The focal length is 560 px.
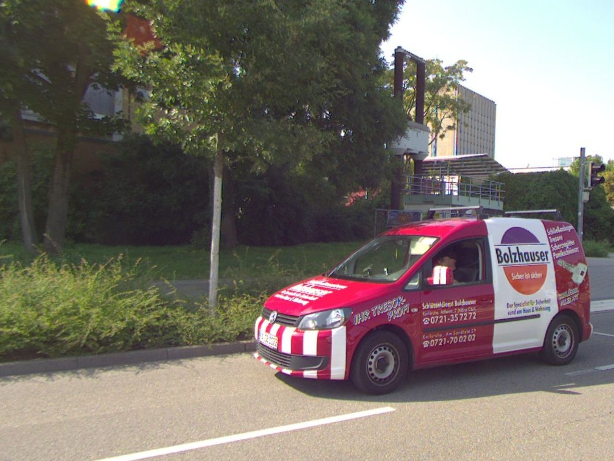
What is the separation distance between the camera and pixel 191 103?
25.4ft

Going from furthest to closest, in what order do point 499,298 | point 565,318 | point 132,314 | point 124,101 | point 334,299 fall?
point 124,101, point 132,314, point 565,318, point 499,298, point 334,299

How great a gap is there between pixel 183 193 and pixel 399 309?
21002 mm

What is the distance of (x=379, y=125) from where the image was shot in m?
17.2

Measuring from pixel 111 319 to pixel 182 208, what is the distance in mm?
19758

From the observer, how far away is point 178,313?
7631 mm

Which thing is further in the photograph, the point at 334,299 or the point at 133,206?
the point at 133,206

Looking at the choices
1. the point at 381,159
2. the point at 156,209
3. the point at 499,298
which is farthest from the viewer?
the point at 156,209

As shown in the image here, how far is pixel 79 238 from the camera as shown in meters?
23.5

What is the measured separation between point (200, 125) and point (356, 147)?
964cm

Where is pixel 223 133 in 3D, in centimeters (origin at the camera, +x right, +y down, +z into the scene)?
(-119, -135, 835)

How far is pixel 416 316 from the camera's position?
5608 millimetres

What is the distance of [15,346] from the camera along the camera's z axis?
6542 millimetres

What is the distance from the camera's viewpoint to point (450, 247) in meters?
6.57

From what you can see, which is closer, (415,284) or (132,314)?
(415,284)

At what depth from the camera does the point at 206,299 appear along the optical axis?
27.3 ft

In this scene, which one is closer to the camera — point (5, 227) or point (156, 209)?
point (5, 227)

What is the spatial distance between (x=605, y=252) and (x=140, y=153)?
25.9 meters

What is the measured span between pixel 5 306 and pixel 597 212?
46082mm

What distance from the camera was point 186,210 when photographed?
26.2m

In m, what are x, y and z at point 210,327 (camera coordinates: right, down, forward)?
(-1.23, 1.20, 7.40)

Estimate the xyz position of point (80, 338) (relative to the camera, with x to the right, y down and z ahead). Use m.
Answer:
(-2.56, 1.19, 6.70)

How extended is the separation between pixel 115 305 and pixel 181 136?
254cm
